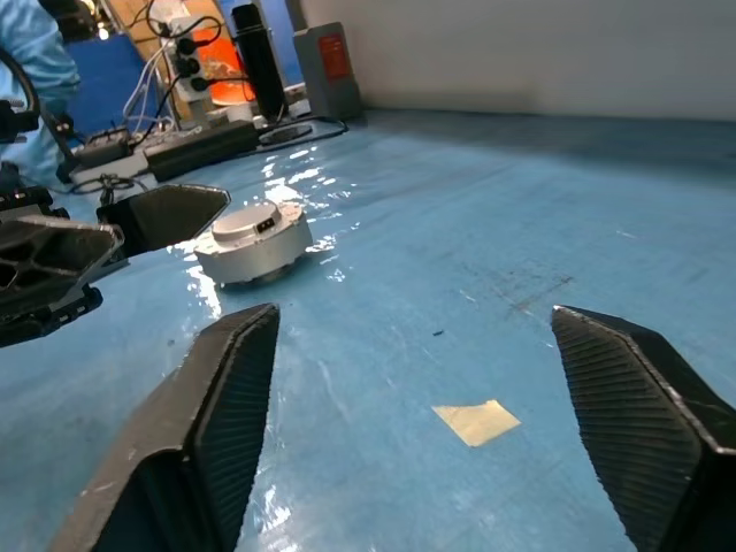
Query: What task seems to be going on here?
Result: A robot gripper seems to be working over a table, perhaps about to handle the round silver part, though the exact task isn't clear.
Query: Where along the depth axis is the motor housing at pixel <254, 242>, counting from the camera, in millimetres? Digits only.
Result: 324
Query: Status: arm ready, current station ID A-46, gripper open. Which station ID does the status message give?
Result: The status message gives station ID A-46.
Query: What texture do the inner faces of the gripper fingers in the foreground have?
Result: They are covered in fine parallel ridges.
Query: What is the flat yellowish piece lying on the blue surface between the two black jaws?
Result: It looks like a small scrap of tape or paper.
